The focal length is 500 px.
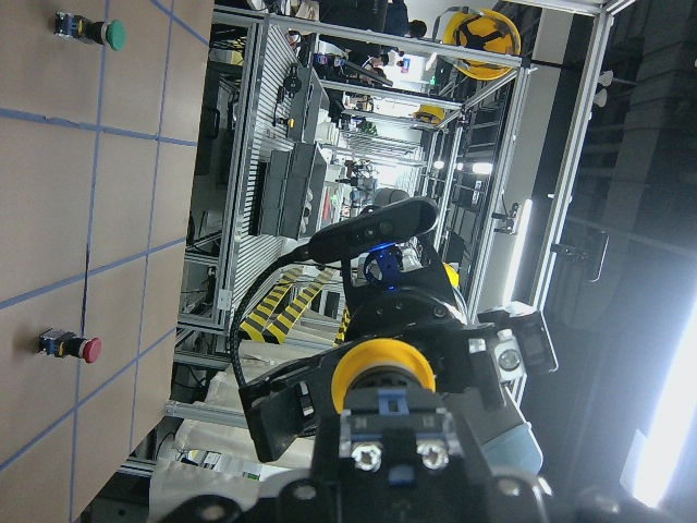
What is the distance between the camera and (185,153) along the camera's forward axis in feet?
3.883

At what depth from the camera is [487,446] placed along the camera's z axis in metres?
0.245

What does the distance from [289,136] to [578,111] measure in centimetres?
147.5

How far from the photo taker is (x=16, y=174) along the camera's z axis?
633 millimetres

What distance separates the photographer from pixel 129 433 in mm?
1159

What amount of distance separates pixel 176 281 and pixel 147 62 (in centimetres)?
56.1

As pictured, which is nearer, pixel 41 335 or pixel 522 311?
pixel 522 311

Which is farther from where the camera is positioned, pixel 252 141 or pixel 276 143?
pixel 276 143

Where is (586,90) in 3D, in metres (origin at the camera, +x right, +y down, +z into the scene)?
(0.590, -0.430, 1.273)

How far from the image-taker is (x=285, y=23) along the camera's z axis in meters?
1.678

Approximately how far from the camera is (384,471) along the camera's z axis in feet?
0.385

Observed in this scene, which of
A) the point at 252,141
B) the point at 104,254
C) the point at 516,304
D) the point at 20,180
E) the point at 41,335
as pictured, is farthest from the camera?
the point at 252,141

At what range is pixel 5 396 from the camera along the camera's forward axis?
69.0 centimetres

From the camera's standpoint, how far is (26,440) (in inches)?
29.81

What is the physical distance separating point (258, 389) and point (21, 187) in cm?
56.4

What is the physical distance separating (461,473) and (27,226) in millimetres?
725

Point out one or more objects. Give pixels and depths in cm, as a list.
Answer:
- cap (115, 35): 67.1 cm

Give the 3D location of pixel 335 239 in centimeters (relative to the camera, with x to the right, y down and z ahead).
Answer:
(-1.0, -1.3, 30.3)
